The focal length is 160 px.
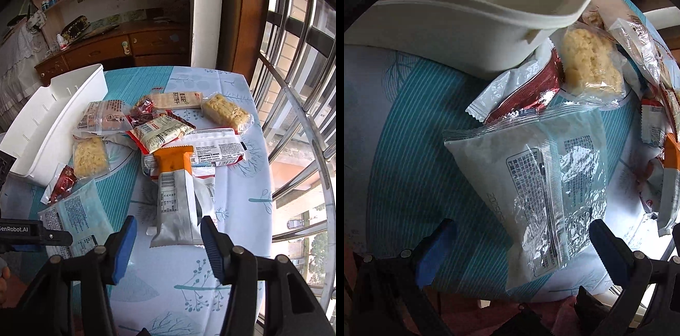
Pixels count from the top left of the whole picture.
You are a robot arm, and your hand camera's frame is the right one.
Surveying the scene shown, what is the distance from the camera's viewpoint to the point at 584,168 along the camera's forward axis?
0.115m

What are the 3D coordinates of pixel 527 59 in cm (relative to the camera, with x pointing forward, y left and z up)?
(8.5, -0.9, 7.0)

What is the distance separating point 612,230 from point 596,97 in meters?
0.177

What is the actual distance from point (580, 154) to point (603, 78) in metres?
0.072

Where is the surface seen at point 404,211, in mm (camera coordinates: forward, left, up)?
(112, 95, -36)

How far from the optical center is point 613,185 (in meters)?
0.162

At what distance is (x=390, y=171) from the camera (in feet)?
0.342

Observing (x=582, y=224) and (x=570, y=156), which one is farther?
(x=582, y=224)

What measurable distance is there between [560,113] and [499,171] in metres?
0.066

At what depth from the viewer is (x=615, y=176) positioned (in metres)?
0.160

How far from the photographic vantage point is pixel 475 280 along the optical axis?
0.142m

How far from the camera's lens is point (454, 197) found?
0.122 m

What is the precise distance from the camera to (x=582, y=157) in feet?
0.367

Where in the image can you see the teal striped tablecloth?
(401, 145)

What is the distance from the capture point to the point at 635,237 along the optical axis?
21.0 centimetres

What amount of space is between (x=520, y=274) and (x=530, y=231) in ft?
0.145

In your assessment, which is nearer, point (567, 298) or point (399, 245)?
point (399, 245)

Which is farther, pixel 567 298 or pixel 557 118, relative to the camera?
pixel 567 298
